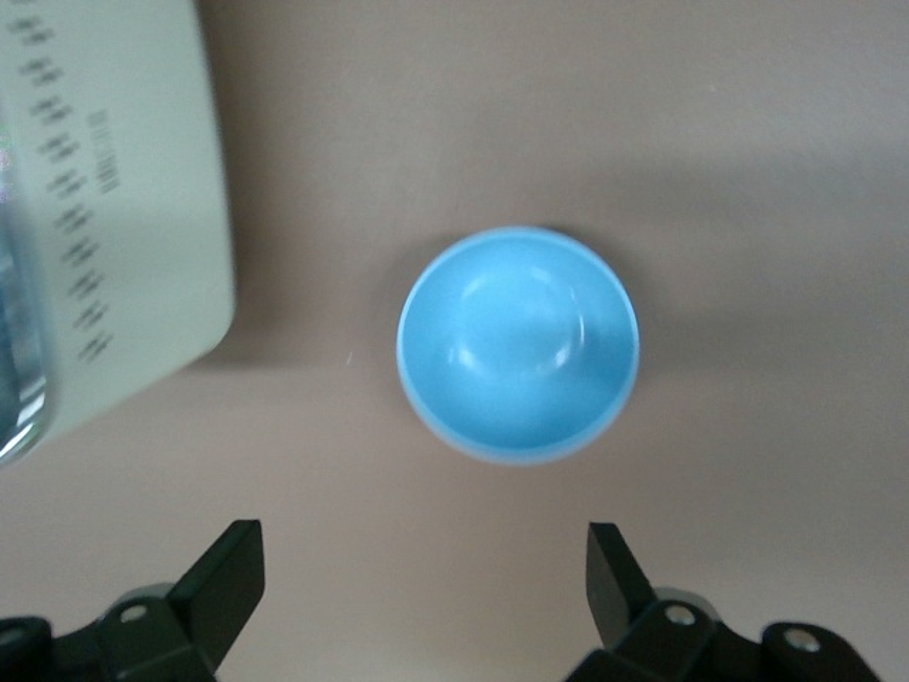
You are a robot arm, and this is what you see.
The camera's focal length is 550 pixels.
**Question:** What is the forward (approach-axis) distance from the jaw tips to the blue bowl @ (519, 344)? I need it in cm. Leave out the unit.
**Answer:** 18.5

**Question:** Work out how much the end effector should move sideways and vertically to point at the blue bowl. I need it in cm. Leave out the unit. Positive means right and down.
**Answer:** +4.8, -4.8

